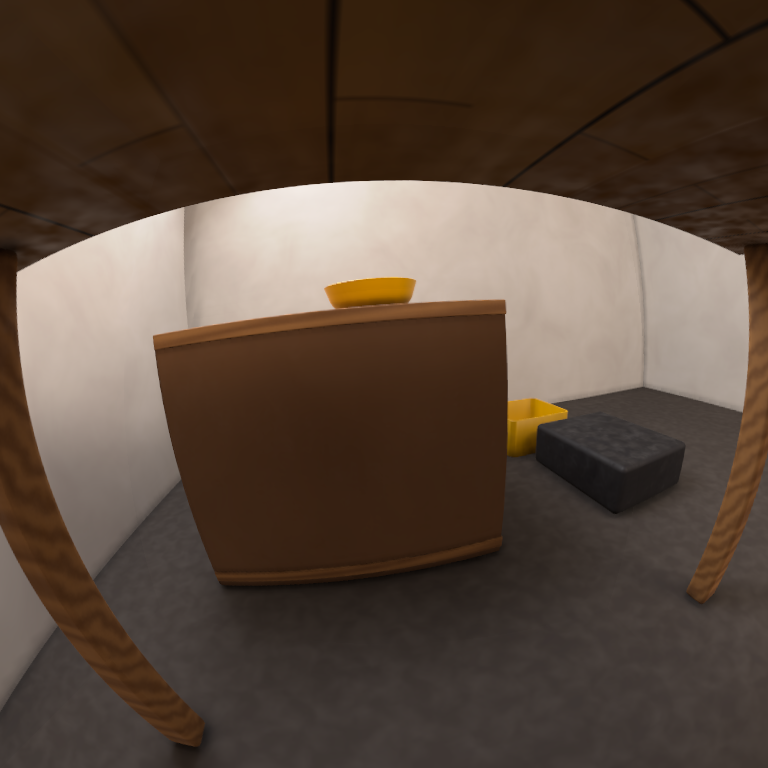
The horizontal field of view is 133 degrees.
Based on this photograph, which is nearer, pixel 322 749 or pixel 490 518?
pixel 322 749

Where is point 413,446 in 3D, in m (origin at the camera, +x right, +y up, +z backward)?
(0.058, -0.123, -0.641)

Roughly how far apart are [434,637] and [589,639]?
0.299 m

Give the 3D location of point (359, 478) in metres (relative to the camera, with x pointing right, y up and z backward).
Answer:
(-0.048, -0.187, -0.636)

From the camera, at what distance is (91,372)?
73.3 cm

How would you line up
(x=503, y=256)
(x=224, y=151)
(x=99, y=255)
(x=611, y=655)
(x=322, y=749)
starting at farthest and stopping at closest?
(x=503, y=256)
(x=99, y=255)
(x=611, y=655)
(x=322, y=749)
(x=224, y=151)

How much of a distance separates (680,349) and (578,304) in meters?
0.891

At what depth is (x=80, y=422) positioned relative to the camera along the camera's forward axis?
66.2 centimetres

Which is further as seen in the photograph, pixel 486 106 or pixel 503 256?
pixel 503 256

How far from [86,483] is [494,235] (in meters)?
2.190

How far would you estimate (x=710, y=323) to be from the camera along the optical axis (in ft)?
4.534

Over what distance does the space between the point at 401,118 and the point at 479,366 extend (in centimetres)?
52.7

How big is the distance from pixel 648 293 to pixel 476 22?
276.4 centimetres

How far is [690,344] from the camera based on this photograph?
1581mm

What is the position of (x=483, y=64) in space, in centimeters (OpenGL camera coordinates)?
(4.7, 15.2, -10.0)

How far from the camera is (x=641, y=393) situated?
1.917 meters

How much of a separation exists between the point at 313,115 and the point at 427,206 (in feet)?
5.786

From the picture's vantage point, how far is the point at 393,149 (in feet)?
0.631

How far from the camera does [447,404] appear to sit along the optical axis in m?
0.636

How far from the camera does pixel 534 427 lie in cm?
124.7

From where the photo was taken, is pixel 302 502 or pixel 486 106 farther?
pixel 302 502

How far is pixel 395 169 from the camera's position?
0.741ft

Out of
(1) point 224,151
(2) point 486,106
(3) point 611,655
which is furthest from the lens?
(3) point 611,655
